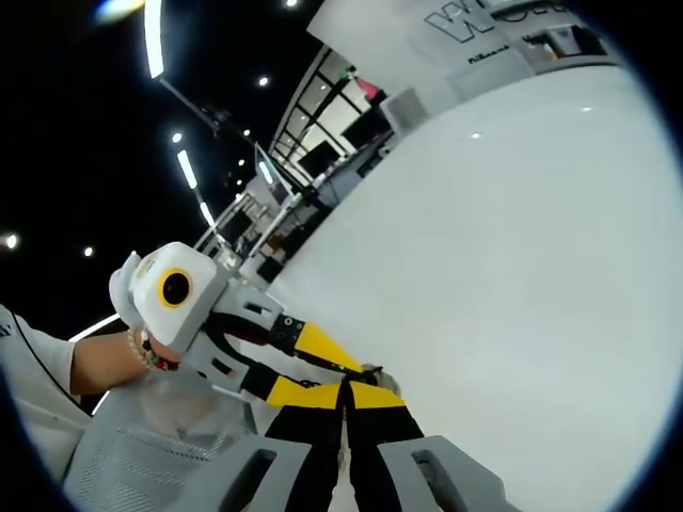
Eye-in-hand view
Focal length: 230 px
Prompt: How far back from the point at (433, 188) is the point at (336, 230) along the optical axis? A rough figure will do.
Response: The point at (336, 230) is farther by 209 mm.

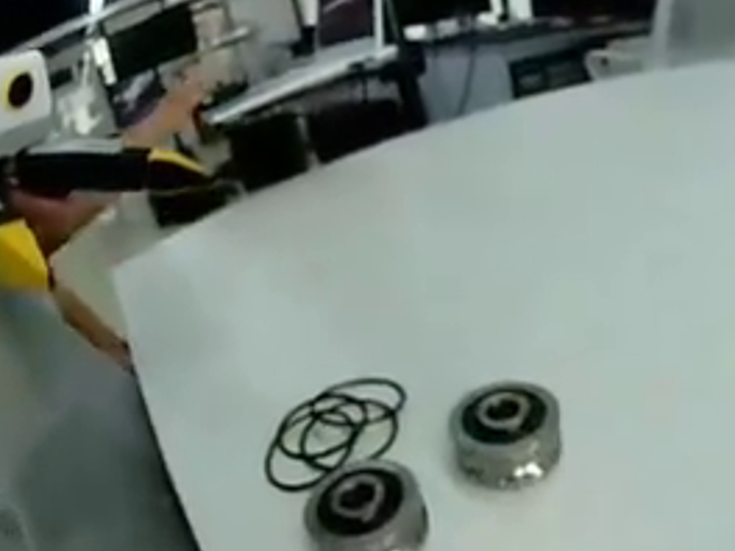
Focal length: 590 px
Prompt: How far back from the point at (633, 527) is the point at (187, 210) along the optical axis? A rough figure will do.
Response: The point at (187, 210) is farther by 3685 mm.

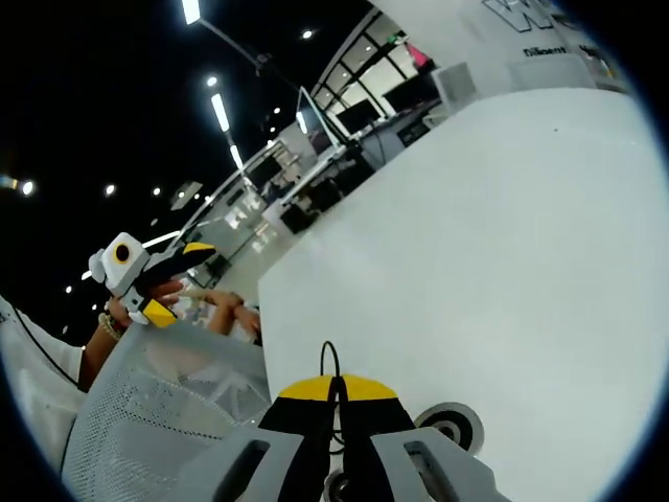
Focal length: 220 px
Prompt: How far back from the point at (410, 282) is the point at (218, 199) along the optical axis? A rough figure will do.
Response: The point at (218, 199) is farther by 4333 mm.

